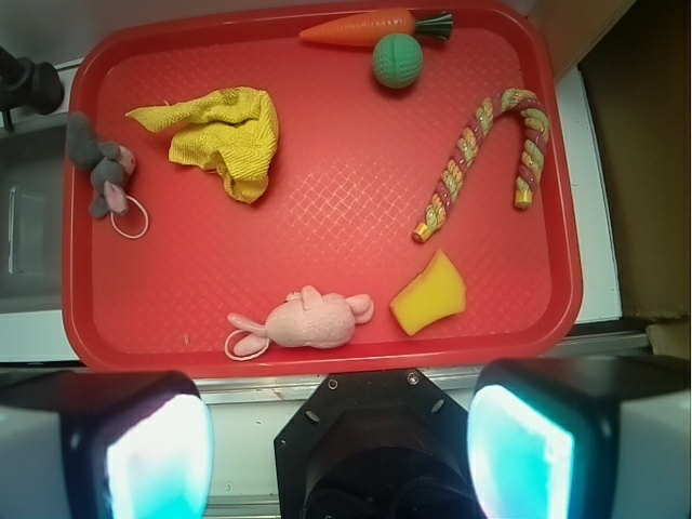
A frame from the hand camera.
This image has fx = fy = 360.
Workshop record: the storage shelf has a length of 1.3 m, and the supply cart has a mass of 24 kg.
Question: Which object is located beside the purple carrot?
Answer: The carrot is orange, not purple; a green ball is beside it.

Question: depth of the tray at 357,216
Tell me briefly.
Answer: The camera depth at the tray at 357,216 is 31 centimeters.

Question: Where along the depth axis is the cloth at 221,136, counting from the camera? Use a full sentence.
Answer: From the look of it, the cloth at 221,136 is 29 centimeters from the camera.

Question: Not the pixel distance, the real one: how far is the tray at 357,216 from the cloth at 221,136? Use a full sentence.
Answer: In the real scene, the tray at 357,216 and the cloth at 221,136 are separated by 13 centimeters, point to point.

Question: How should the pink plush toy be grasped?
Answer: Gently, around its soft body.

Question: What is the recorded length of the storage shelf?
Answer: 1.3 m.

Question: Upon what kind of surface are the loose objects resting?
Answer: A textured plastic tray.

